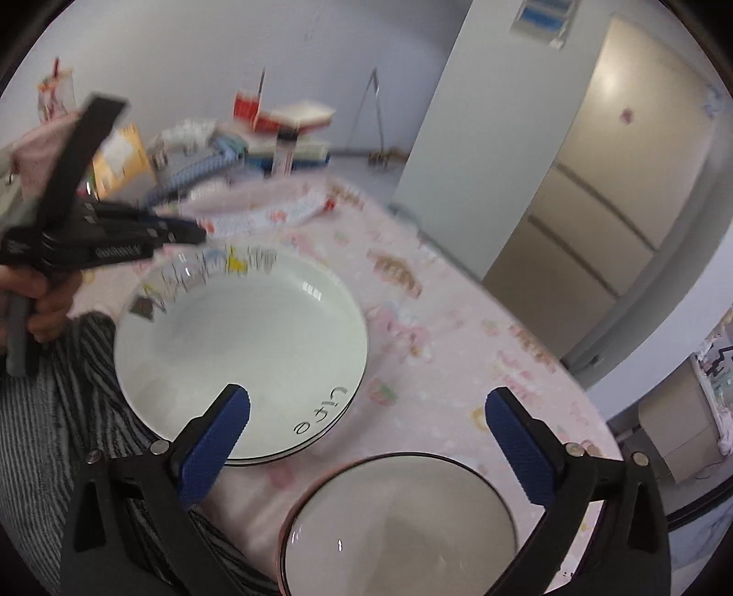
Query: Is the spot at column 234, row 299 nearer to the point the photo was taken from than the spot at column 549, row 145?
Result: Yes
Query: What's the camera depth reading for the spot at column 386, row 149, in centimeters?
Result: Approx. 320.3 centimeters
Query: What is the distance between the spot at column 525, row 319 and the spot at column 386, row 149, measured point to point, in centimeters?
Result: Approx. 298.1 centimeters
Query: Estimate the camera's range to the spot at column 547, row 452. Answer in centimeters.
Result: Approx. 6.3 centimeters
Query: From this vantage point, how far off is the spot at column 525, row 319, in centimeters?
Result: Approx. 109.4 centimeters
